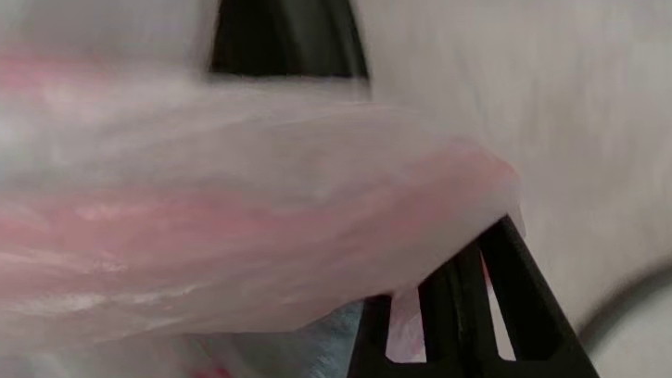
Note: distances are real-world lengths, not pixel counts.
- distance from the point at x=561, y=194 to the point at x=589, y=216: 0.025 m.
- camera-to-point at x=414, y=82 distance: 0.358 m.
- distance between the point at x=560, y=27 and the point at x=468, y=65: 0.058 m.
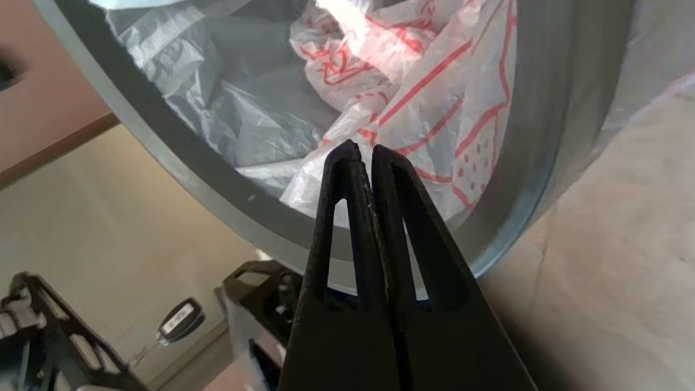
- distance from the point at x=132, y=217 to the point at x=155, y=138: 0.936 m.
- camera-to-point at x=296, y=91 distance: 0.254 m.
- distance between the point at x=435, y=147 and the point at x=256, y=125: 0.113 m.
